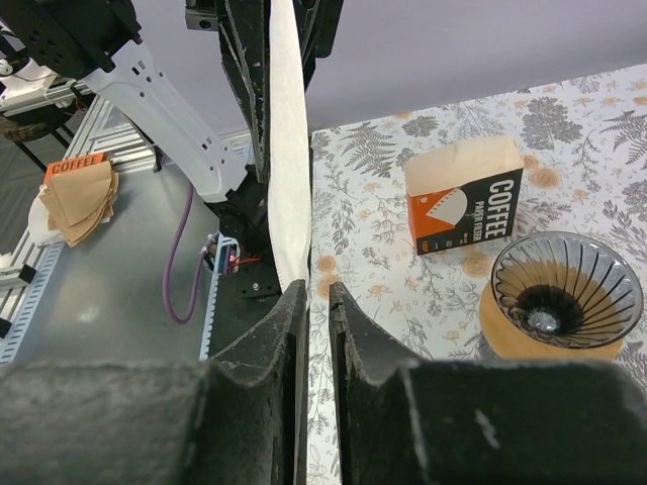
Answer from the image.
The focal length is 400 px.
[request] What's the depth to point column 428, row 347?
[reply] 485 mm
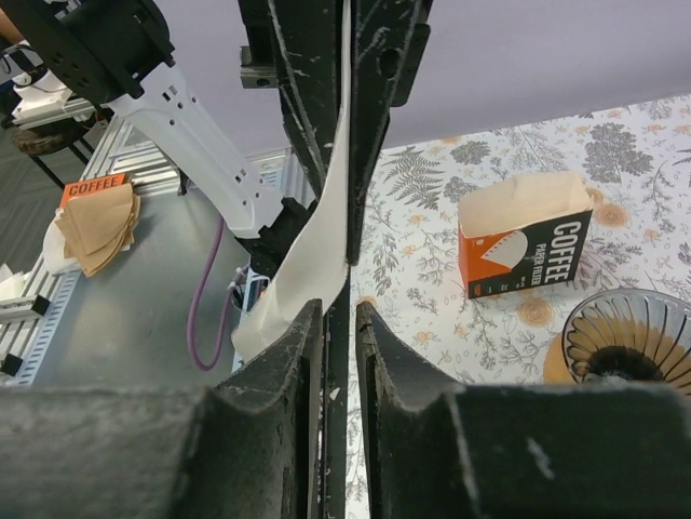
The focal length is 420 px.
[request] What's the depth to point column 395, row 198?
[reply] 676 mm
